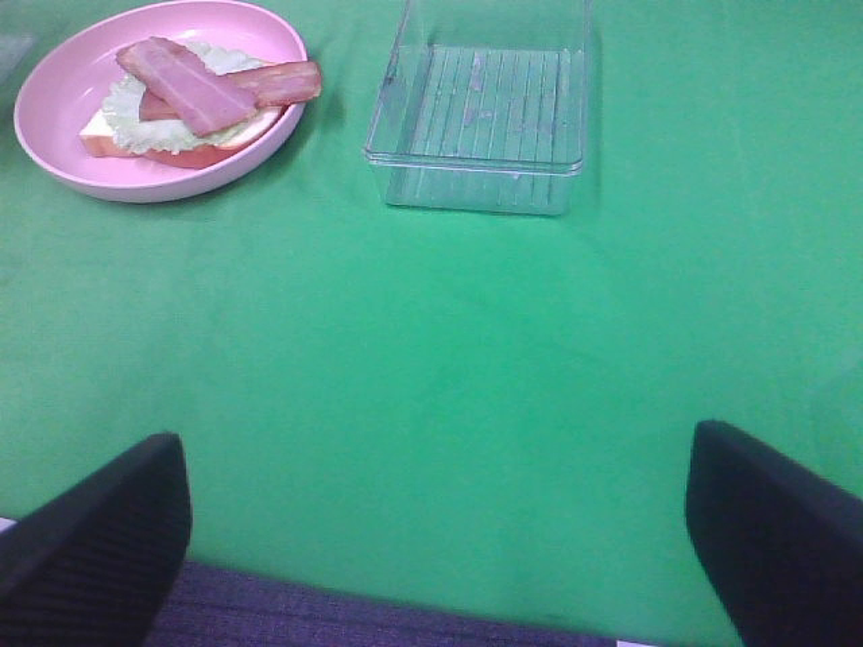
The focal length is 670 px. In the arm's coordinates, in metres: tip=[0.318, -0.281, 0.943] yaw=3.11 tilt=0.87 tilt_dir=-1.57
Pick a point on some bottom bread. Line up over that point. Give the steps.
Bottom bread: pixel (96, 136)
Going straight down, the gripper lands at: (434, 594)
Gap right in the picture ~ -0.222 m
Gap up in the picture ~ 0.282 m
Picture right, in the arm's axes = (cos(yaw), sin(yaw)) = (cos(3.11), sin(3.11)) = (-1.000, 0.032)
Picture up, in the arm's axes = (-sin(yaw), cos(yaw)) = (-0.032, -1.000)
Move = gap right * picture right + gap up * picture up = -0.222 * (-1.000, 0.032) + 0.282 * (-0.032, -1.000) = (0.213, -0.289) m
New position = tip + move = (0.318, -0.281) + (0.213, -0.289) = (0.531, -0.570) m
Length of the move = sqrt(0.213**2 + (-0.289)**2) = 0.359 m
Lined up to begin with (within 0.02 m)? 0.359 >= 0.02, so no
